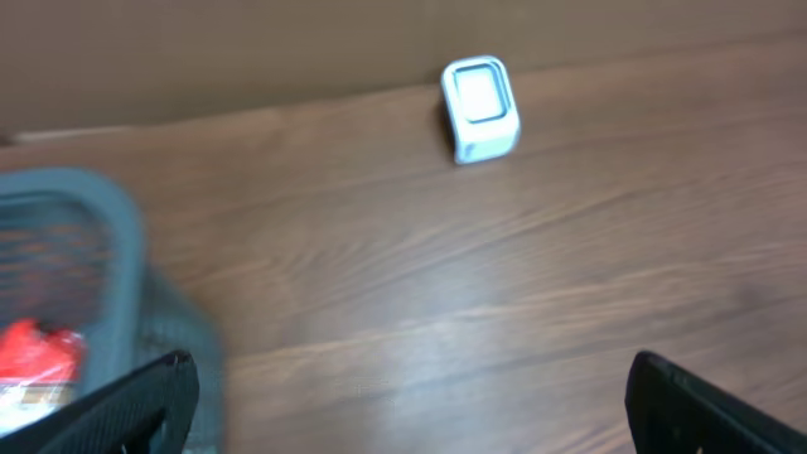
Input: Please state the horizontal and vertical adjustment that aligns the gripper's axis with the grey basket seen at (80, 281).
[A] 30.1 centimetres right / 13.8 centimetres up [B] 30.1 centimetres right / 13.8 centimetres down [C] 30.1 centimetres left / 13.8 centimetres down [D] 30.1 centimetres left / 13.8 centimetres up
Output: [C]
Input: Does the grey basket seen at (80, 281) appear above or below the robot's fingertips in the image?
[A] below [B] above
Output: [B]
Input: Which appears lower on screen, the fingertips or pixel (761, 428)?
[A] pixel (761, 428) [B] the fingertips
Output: [A]
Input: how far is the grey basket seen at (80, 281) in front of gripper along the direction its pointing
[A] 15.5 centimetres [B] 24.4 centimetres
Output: [B]
